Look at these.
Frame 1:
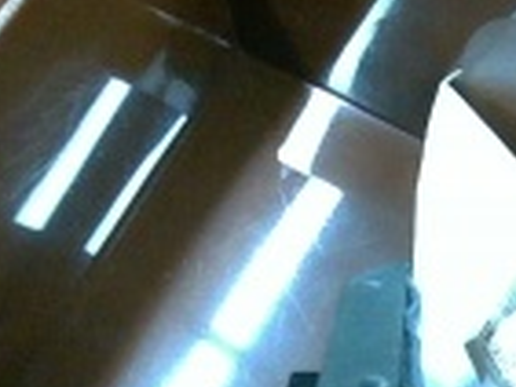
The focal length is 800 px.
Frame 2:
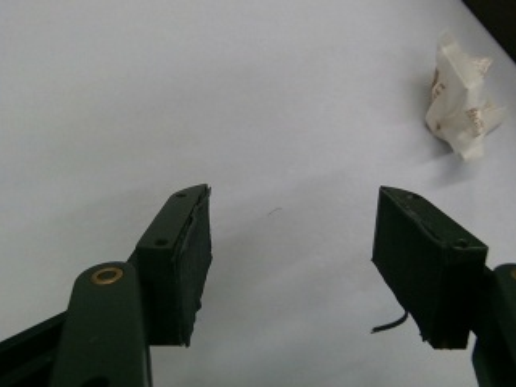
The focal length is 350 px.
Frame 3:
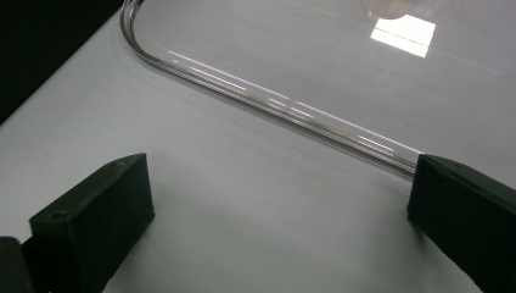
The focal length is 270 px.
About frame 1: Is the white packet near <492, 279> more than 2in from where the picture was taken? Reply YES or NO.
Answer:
YES.
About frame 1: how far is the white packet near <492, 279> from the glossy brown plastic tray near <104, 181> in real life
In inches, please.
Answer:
2.4in.
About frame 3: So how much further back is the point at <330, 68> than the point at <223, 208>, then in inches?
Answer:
1.3in.
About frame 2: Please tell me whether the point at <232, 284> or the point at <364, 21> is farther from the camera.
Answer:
The point at <364, 21>.
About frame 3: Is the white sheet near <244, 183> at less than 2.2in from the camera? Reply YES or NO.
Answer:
NO.
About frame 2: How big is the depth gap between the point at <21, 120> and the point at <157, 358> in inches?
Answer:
1.1in.
